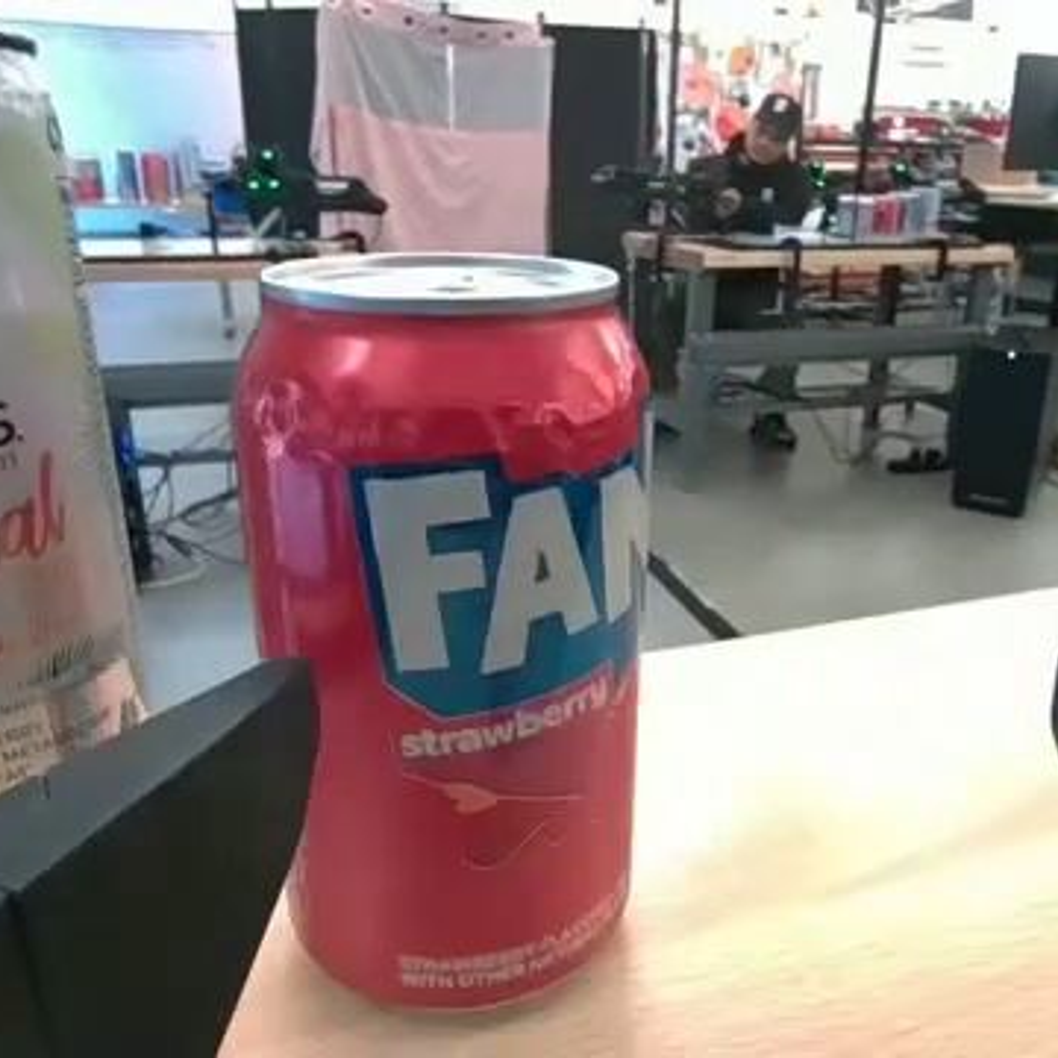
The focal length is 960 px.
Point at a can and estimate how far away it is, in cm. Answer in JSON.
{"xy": [445, 383], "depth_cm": 12.7}
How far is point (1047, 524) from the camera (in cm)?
325.4
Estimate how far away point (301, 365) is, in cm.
13.1
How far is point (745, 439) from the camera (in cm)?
412.3
